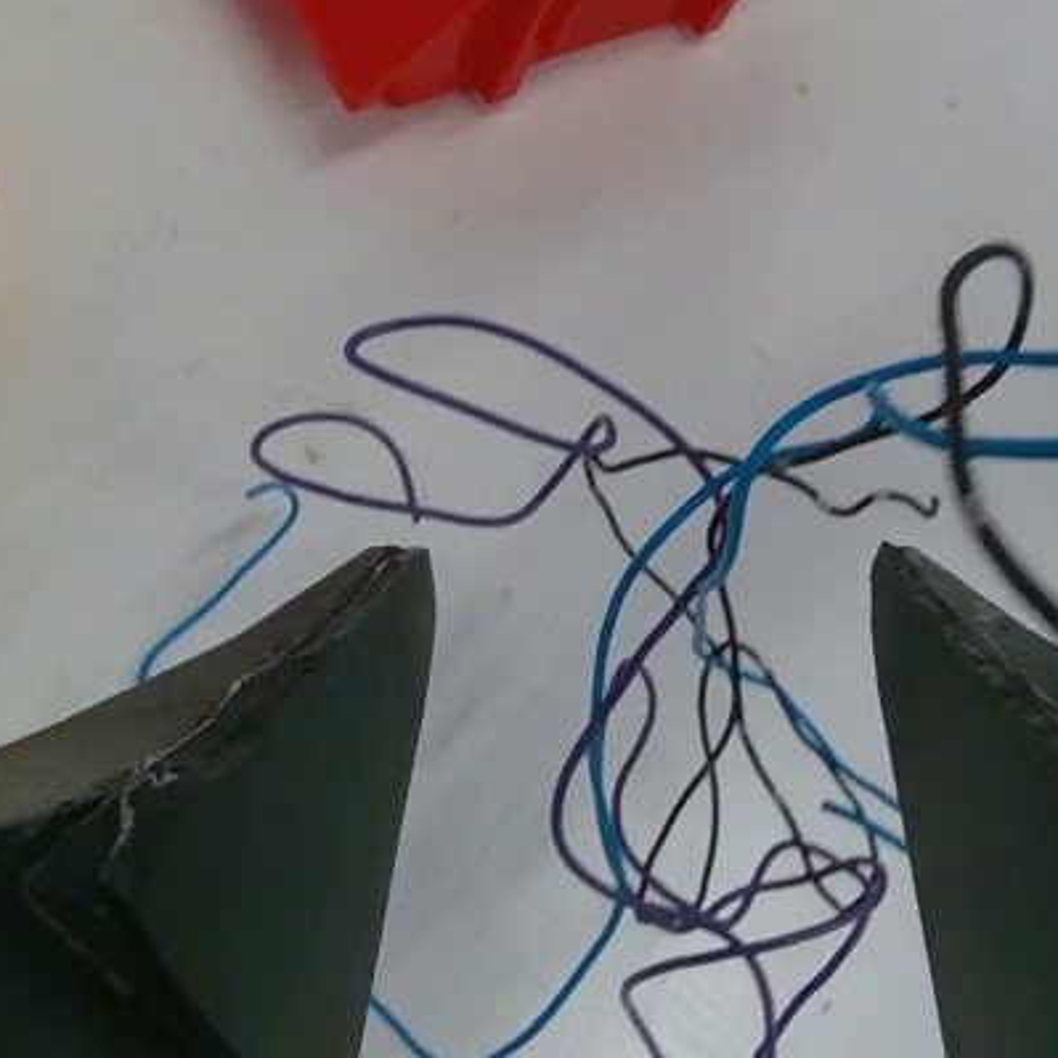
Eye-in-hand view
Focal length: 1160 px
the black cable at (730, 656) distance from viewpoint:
31.4 cm
